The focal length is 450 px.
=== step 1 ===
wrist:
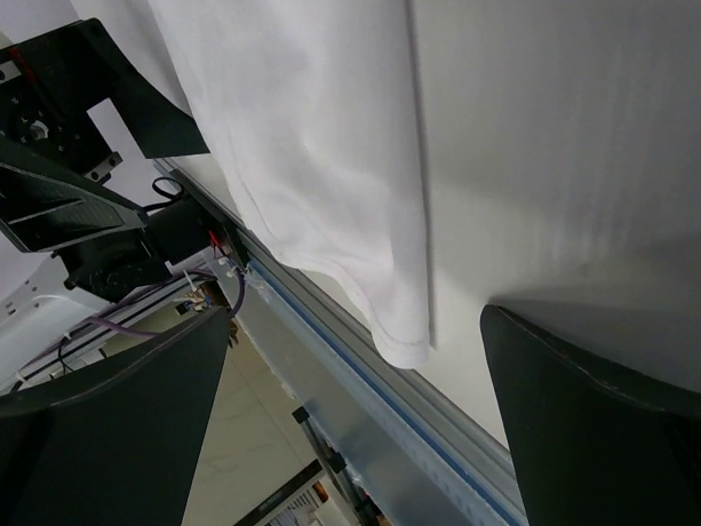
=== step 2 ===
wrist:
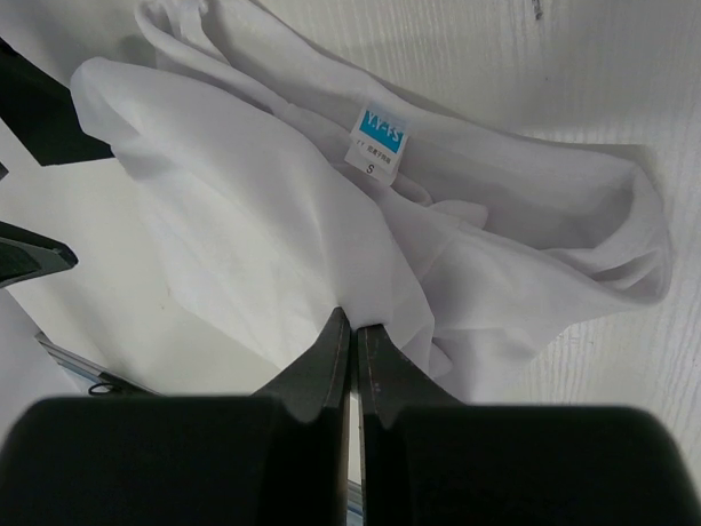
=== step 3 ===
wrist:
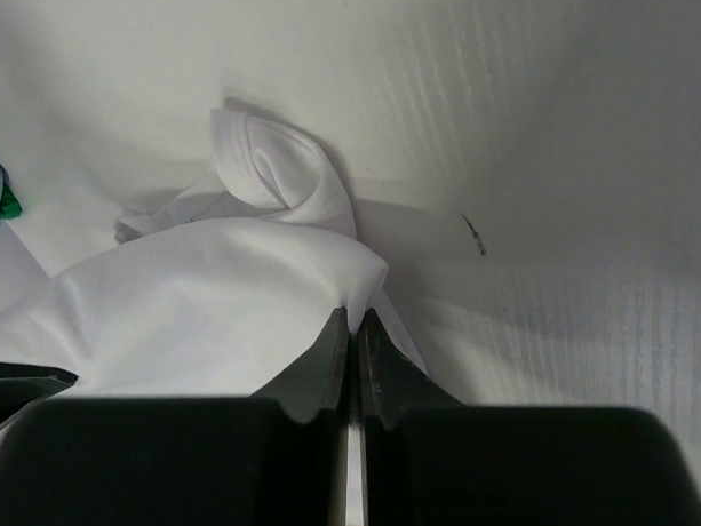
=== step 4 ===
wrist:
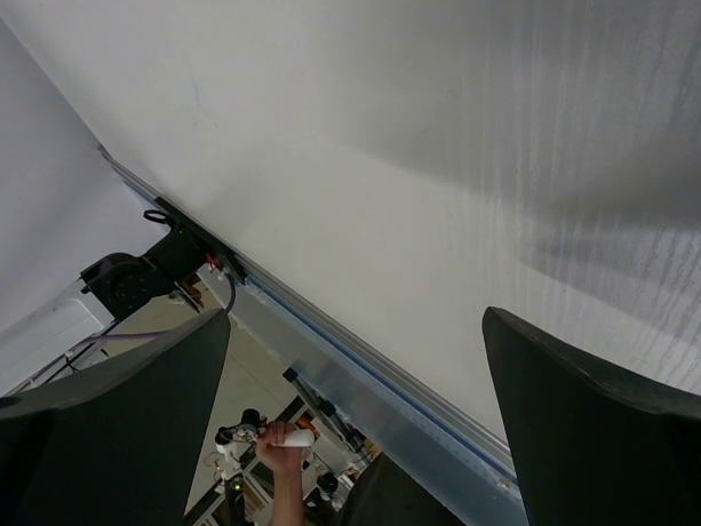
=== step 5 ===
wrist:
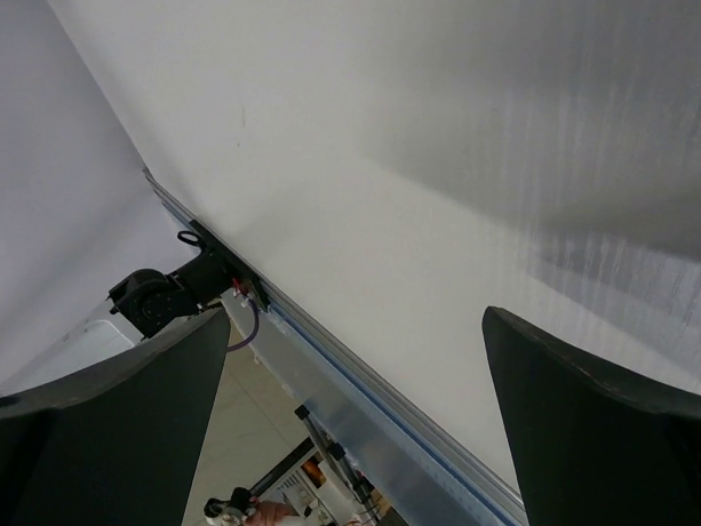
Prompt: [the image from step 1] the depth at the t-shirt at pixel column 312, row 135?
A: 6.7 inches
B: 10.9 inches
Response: A: 6.7 inches

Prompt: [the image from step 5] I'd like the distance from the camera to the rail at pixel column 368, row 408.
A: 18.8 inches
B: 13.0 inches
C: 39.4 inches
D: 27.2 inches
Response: A: 18.8 inches

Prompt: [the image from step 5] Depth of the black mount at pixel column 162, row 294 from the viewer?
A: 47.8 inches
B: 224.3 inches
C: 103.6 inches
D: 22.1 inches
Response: D: 22.1 inches

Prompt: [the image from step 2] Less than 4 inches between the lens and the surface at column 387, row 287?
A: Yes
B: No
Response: B: No

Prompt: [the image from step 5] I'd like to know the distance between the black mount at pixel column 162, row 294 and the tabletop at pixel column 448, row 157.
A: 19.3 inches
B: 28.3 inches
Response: A: 19.3 inches

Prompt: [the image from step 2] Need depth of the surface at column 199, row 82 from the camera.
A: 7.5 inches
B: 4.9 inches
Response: A: 7.5 inches

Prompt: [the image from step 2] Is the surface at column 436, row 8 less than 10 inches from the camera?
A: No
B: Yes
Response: B: Yes

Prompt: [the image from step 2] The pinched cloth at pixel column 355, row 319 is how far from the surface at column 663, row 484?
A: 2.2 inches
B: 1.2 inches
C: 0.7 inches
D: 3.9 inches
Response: D: 3.9 inches

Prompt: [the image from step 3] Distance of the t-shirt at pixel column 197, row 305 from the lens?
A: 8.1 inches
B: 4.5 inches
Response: A: 8.1 inches

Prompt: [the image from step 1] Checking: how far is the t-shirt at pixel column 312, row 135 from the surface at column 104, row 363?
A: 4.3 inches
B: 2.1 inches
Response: A: 4.3 inches

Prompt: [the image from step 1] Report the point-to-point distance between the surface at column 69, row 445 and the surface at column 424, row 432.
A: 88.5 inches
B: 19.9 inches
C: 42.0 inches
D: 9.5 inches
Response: D: 9.5 inches

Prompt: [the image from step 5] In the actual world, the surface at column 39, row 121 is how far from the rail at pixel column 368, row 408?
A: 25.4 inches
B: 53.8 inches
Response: A: 25.4 inches

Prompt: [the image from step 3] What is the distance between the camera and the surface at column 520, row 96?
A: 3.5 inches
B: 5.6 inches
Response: A: 3.5 inches

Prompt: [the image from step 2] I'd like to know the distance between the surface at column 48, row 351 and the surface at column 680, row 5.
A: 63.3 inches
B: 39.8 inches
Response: B: 39.8 inches

